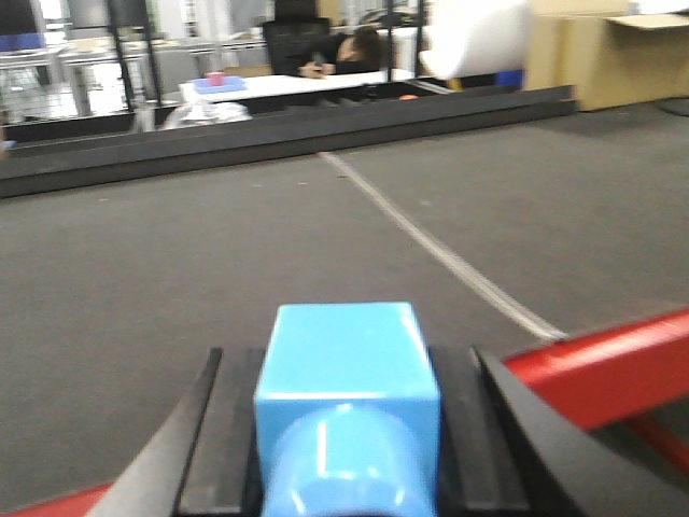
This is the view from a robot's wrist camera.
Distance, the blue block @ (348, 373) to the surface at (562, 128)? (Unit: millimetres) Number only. 1342
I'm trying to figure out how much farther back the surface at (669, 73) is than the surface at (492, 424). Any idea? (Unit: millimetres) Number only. 1442
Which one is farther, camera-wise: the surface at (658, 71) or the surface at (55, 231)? surface at (658, 71)
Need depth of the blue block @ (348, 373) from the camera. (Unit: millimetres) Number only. 93
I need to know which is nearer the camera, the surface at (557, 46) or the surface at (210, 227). surface at (210, 227)
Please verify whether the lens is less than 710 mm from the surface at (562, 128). nope
